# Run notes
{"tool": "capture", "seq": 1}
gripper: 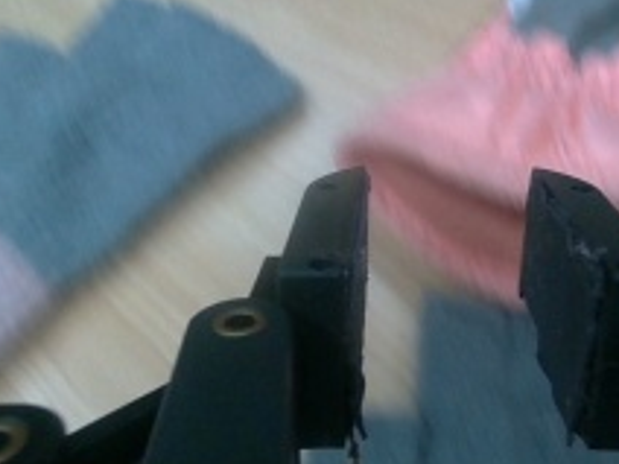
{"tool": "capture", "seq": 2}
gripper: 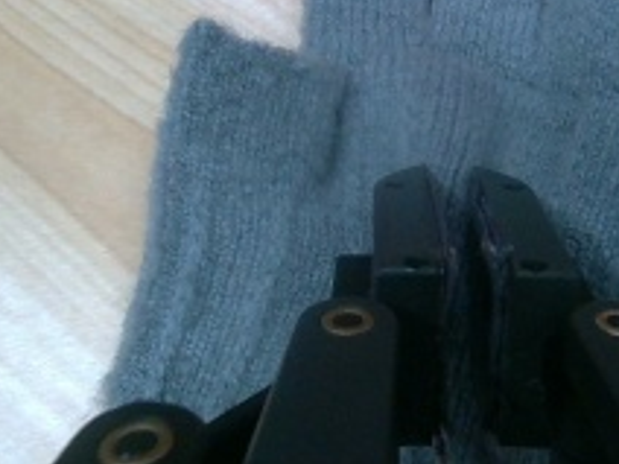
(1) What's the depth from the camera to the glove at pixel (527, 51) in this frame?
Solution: 10 centimeters
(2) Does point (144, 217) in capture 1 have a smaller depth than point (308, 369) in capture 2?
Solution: no
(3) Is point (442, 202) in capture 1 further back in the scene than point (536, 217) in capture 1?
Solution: yes
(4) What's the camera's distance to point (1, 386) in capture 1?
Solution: 19 centimeters
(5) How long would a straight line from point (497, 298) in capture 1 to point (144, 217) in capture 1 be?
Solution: 11 centimeters
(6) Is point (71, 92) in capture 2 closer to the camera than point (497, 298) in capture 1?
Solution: yes
